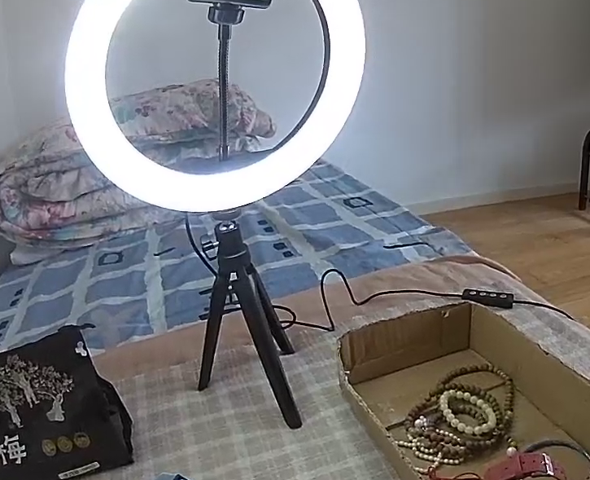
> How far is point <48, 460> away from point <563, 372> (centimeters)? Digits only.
50.1
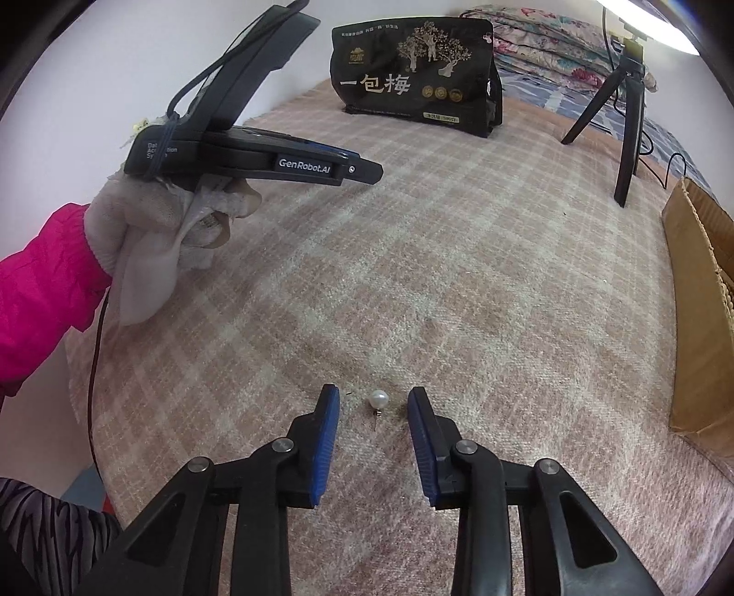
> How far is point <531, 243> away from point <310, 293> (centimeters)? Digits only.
15.0
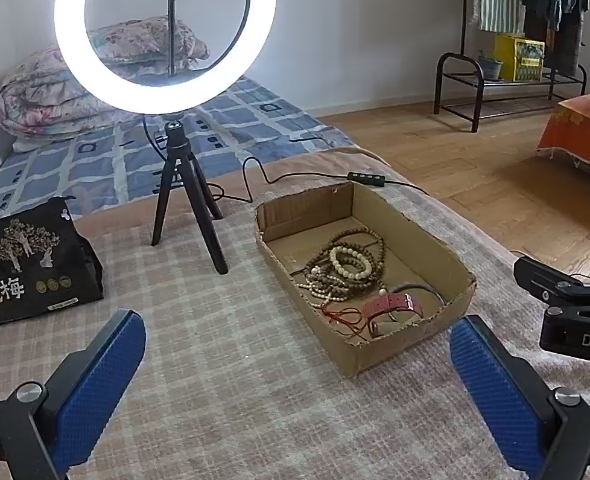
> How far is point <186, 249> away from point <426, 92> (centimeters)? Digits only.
213.6
